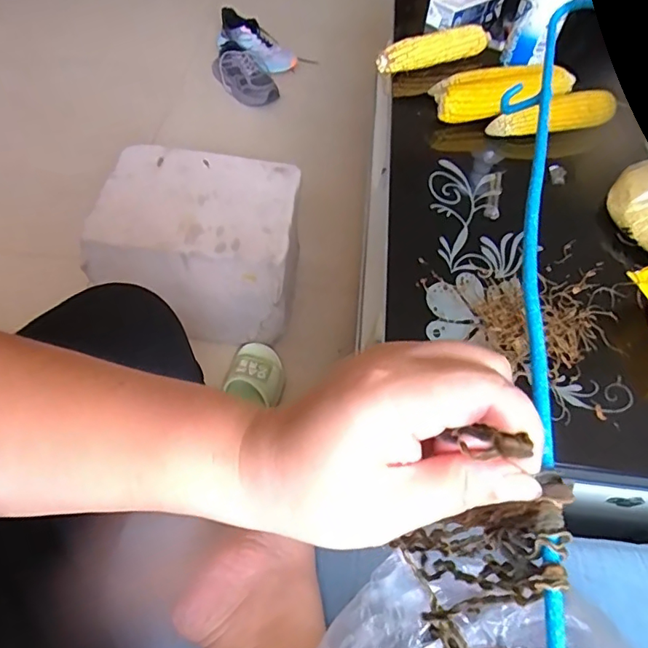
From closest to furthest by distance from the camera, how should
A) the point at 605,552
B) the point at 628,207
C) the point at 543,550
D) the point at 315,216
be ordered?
1. the point at 543,550
2. the point at 605,552
3. the point at 628,207
4. the point at 315,216

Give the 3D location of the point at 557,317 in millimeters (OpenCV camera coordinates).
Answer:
(232, -7, 518)

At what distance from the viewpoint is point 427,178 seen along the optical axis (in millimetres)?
640

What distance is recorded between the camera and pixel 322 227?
115.4cm

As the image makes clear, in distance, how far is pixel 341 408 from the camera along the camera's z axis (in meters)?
0.18

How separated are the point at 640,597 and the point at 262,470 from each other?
409 millimetres

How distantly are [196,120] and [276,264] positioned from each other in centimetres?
83.6

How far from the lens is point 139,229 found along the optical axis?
0.87 metres

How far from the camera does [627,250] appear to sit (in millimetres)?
604

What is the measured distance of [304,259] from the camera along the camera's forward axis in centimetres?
114.2

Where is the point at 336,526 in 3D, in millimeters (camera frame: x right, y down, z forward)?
(4, 73, 185)

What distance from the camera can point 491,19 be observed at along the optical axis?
92.5cm

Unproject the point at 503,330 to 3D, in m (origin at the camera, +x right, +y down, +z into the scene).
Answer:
(0.171, 0.007, 0.496)

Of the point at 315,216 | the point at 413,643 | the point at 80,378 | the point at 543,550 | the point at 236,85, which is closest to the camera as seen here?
the point at 543,550

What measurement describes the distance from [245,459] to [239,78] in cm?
152.8

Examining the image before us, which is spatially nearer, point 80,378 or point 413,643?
point 80,378

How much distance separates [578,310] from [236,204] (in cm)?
59.3

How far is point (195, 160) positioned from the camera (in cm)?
95.5

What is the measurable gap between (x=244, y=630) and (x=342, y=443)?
27.4 centimetres

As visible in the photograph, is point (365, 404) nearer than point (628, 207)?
Yes

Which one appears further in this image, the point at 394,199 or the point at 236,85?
the point at 236,85

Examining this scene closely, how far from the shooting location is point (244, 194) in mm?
927
